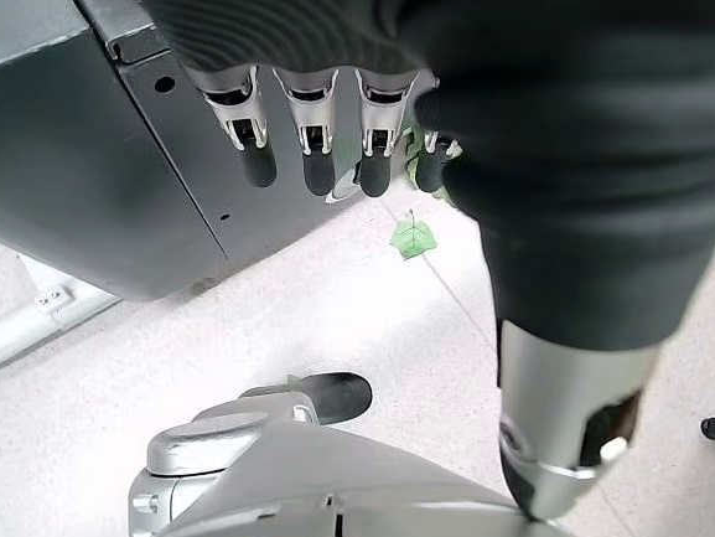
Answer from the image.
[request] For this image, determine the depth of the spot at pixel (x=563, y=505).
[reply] 81 millimeters
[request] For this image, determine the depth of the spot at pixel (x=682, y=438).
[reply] 551 millimeters
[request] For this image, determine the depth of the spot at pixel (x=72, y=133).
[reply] 238 millimeters
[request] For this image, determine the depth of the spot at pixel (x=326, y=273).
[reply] 603 millimeters
